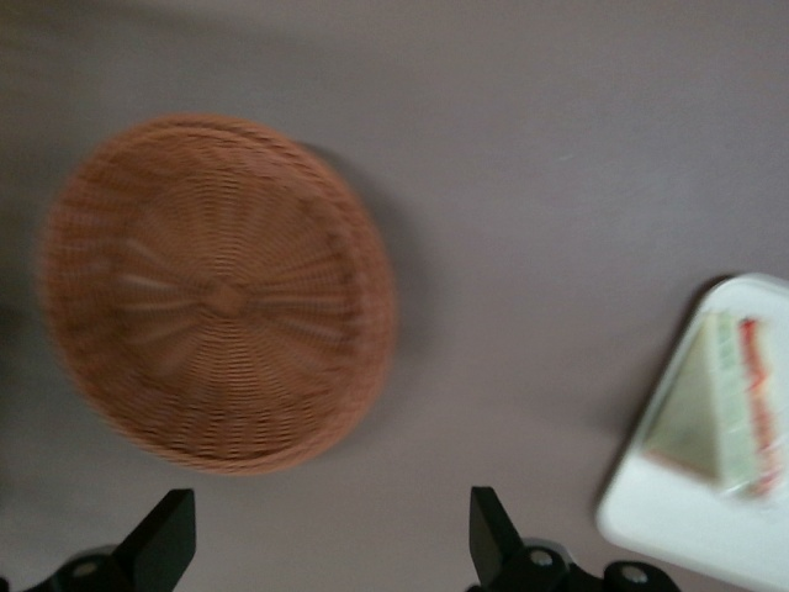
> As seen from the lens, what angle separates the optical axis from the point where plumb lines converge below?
roughly 13 degrees
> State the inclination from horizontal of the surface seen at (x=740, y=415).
roughly 29 degrees
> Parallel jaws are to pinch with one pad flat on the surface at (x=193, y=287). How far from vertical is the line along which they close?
roughly 1 degree
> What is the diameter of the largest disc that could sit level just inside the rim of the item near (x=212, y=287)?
roughly 0.274 m
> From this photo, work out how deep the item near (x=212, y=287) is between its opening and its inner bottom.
roughly 0.047 m
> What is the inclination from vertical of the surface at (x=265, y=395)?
roughly 70 degrees
